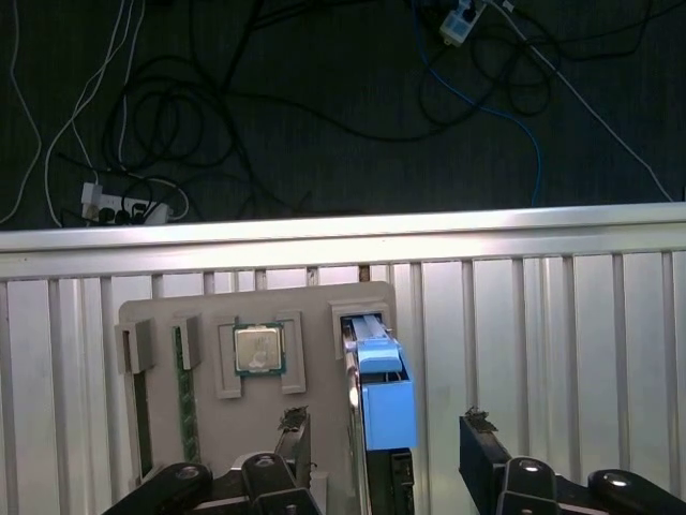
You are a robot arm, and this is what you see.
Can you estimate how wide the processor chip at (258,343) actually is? The processor chip at (258,343) is roughly 34 millimetres across.
